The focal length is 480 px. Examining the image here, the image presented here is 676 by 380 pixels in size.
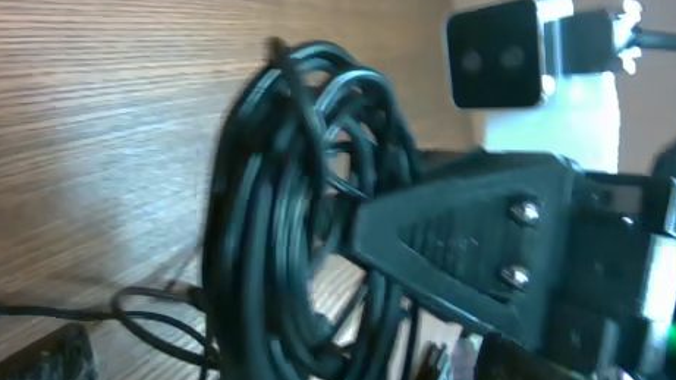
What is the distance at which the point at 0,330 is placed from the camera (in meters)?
0.167

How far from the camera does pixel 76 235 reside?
0.645 ft

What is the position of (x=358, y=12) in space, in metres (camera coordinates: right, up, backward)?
(0.020, 0.177, -0.476)

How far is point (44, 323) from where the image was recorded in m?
0.181

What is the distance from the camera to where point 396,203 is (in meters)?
0.132

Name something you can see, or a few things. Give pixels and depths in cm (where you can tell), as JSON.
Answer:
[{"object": "coil", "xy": [291, 212]}, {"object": "black wedge", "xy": [483, 241], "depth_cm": 14.4}]

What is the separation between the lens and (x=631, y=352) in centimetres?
14.9

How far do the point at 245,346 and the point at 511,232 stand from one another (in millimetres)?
85

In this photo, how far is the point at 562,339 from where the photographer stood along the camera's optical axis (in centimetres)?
15.5

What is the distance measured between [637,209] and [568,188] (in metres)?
0.020

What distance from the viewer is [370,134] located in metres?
0.137

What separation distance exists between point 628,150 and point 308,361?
0.811m

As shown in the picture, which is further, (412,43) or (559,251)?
(412,43)

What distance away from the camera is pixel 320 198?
125 millimetres

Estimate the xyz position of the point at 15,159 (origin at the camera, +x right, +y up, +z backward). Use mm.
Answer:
(-128, 12, -176)

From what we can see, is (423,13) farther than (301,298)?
Yes

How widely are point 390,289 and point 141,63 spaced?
0.174 meters

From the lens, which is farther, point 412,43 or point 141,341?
point 412,43
